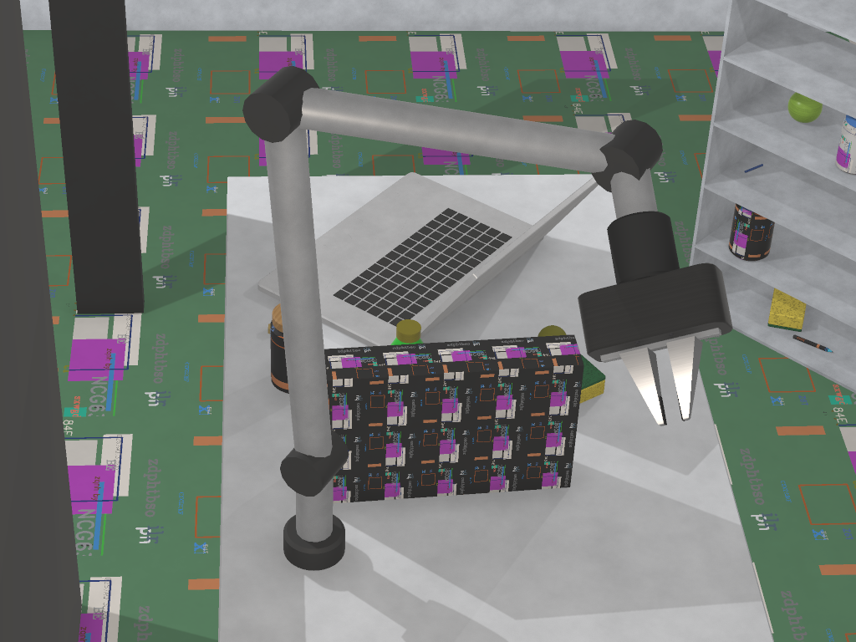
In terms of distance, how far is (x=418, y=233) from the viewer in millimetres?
2751

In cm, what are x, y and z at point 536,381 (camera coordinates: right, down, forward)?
(12.5, 7.0, 225.9)

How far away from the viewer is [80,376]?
153.30 inches

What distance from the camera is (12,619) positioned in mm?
2530

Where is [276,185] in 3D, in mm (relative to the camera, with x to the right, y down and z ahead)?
(-151, -134, 1953)

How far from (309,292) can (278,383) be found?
1.533 feet

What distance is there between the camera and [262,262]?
8.874 ft

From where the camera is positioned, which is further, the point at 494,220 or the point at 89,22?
the point at 89,22

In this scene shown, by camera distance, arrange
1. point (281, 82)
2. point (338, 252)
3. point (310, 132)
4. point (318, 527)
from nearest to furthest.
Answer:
point (281, 82)
point (318, 527)
point (338, 252)
point (310, 132)

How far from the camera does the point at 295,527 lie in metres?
2.253

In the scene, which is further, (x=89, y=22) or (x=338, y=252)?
(x=89, y=22)

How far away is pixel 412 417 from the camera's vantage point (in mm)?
2267

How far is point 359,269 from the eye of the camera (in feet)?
8.797

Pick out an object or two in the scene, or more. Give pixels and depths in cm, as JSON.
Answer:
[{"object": "box", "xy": [455, 416], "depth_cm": 227.5}]

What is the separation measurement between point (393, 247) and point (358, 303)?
0.458ft

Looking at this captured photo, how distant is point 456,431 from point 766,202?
179.2 cm

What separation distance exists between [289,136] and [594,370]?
28.49 inches

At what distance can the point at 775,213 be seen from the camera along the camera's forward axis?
3894 millimetres
